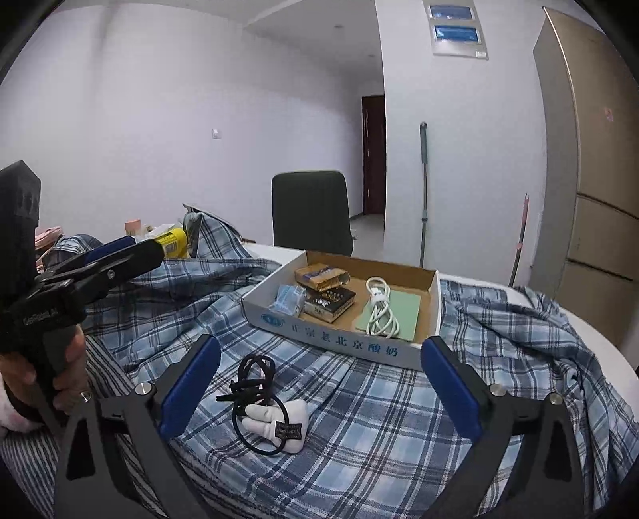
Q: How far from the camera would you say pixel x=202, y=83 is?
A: 52.7 in
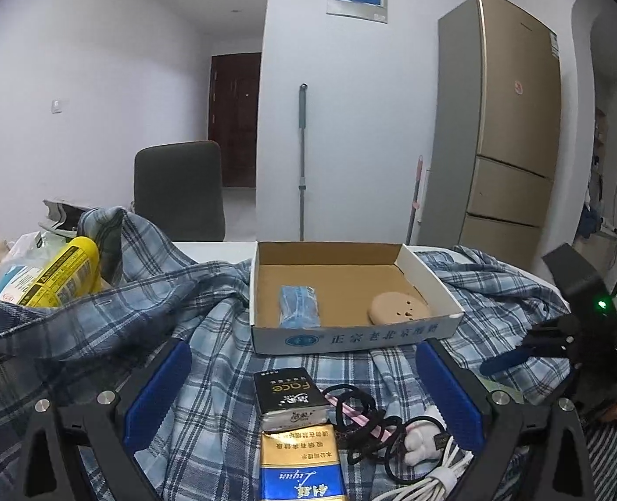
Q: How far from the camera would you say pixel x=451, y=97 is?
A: 40.7 in
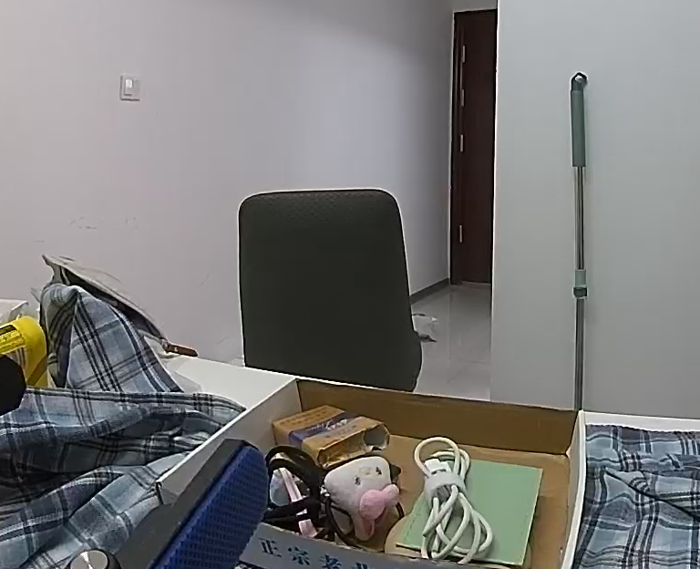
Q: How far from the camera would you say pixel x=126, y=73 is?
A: 71.4 in
